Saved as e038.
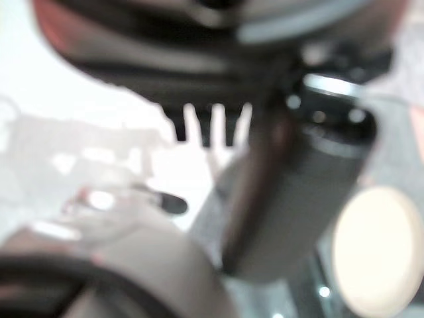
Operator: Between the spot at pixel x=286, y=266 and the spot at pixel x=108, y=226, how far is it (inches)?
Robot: ~6.0 inches
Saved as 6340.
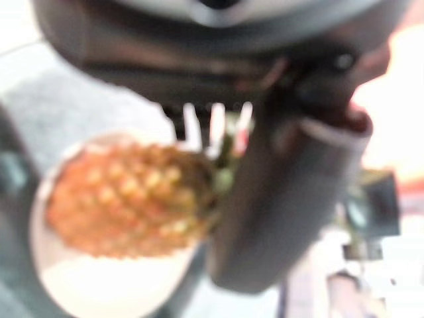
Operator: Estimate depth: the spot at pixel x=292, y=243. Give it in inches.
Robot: ~2.8 inches
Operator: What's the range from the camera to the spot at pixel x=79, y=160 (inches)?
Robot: ~5.7 inches
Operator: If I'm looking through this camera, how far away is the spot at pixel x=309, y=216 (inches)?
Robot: ~2.5 inches
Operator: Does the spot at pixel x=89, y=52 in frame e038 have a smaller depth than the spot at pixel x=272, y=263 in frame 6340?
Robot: yep
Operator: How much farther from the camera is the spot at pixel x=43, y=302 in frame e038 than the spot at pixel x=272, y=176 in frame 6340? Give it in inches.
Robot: 2.0 inches
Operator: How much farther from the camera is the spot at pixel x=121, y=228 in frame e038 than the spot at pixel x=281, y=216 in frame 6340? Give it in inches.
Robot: 2.9 inches
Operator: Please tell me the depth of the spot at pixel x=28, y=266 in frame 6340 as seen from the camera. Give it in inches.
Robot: ~5.1 inches
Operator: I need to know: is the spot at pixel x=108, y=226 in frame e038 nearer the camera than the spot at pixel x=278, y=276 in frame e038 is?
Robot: nope
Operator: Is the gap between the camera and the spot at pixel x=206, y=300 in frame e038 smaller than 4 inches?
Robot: yep
